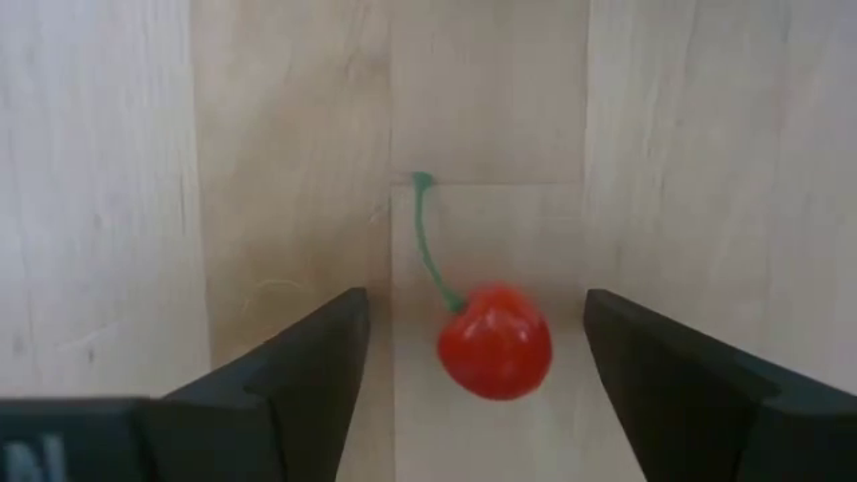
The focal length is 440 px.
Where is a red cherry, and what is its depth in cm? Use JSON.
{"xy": [494, 340], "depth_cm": 9.6}
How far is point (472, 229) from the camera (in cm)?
10.9
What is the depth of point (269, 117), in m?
0.105
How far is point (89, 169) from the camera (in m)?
0.106
